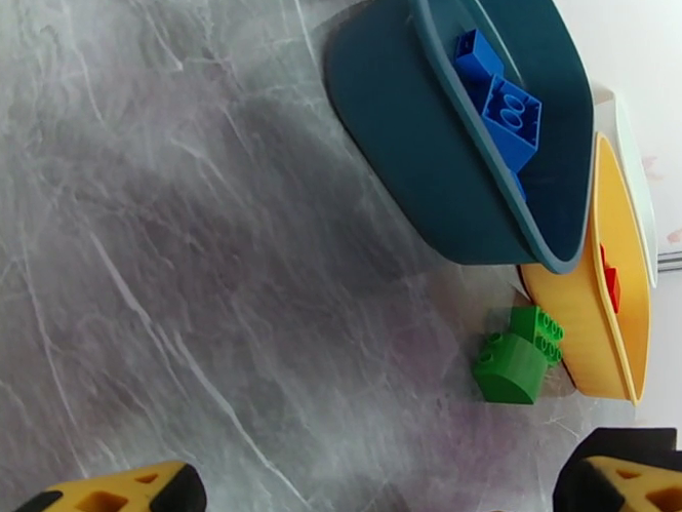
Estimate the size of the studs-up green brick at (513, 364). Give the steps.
Actual size ≈ 4.1 cm
Endpoints: (494, 403), (525, 341)
Apparent size = sqrt((525 - 494)^2 + (403 - 341)^2) = 69 px
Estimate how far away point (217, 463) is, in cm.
12.4
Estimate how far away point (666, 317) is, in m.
0.735
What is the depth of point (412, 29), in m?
0.127
